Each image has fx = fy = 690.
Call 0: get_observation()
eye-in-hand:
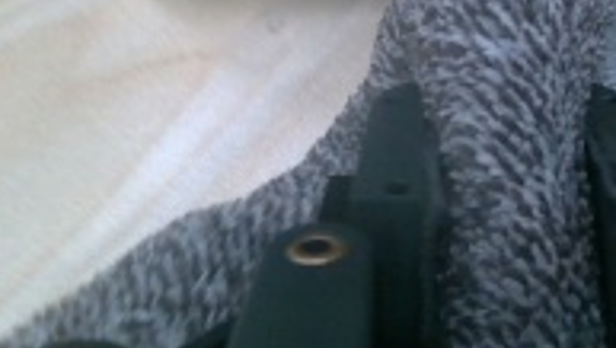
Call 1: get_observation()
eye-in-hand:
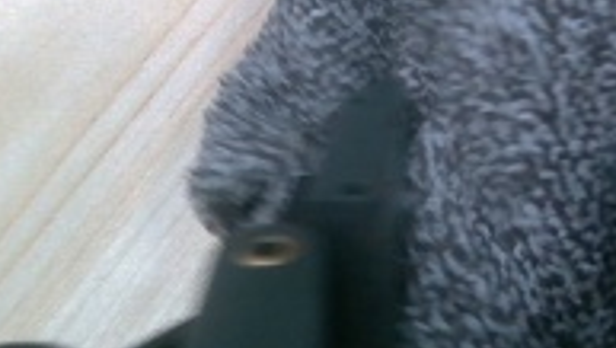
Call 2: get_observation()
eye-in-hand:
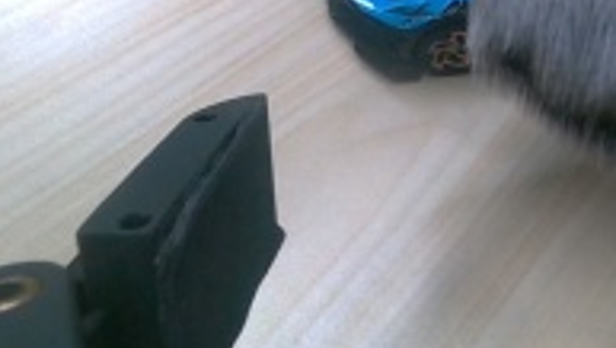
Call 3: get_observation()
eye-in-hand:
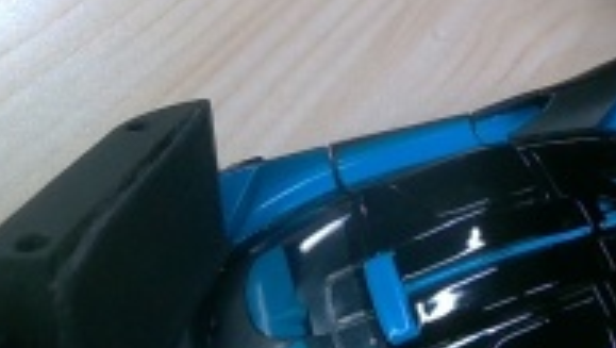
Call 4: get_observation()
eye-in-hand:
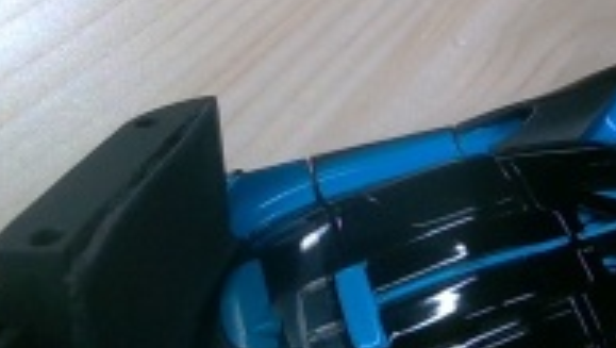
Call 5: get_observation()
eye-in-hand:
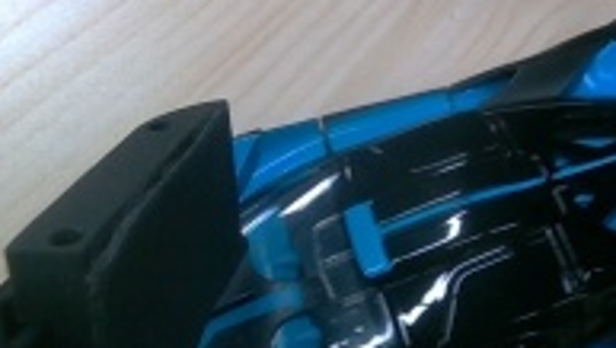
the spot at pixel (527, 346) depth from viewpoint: 91 millimeters
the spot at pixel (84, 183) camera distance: 73 millimeters
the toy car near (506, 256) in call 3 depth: 81 millimeters
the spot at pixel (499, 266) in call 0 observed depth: 71 millimeters
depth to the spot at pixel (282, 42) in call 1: 98 millimeters
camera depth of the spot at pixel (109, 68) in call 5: 167 millimeters
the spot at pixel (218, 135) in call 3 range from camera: 142 millimeters
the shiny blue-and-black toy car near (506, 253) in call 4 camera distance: 81 millimeters
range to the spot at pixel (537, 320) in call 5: 91 millimeters
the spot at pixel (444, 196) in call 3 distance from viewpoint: 88 millimeters
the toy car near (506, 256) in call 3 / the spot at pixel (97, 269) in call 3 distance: 44 millimeters
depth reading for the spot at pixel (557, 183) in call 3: 87 millimeters
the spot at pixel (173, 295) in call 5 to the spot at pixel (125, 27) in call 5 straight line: 114 millimeters
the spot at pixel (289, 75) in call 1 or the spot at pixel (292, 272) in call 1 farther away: the spot at pixel (289, 75) in call 1
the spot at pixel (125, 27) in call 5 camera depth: 174 millimeters
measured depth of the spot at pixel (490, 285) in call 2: 169 millimeters
